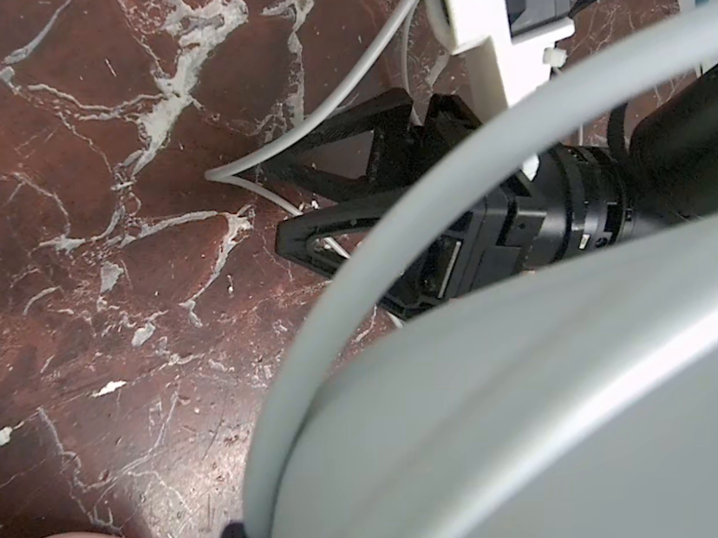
**Question:** Looking at this photo, what's the depth of point (101, 107)?
(A) 26.0cm (B) 15.3cm (C) 9.0cm (D) 5.3cm
**Answer:** A

**Question:** Could you check if point (373, 68) is closer to the camera than 20cm?
(A) Yes (B) No
**Answer:** B

**Question:** Is point (186, 280) in excess of 20cm from the lens?
(A) Yes (B) No
**Answer:** A

**Question:** Let me know the depth of point (157, 133).
(A) 16.1cm (B) 27.9cm
**Answer:** B

**Question:** What's the distance from my viewpoint to point (247, 68)?
(A) 59.3cm (B) 16.3cm (C) 31.1cm
**Answer:** C

